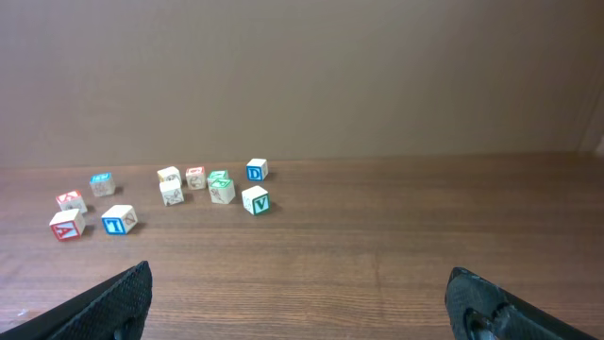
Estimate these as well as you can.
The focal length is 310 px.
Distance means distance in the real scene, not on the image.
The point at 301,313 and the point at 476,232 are 24.8 cm apart.
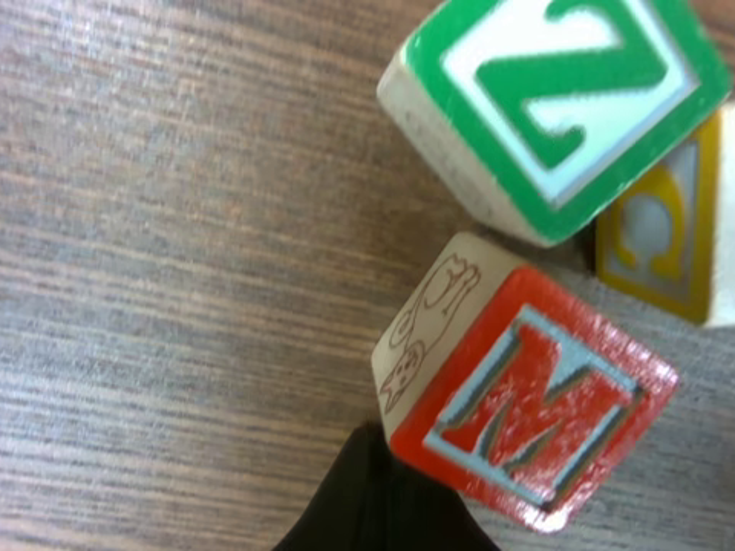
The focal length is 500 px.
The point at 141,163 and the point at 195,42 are 2.1 cm apart.
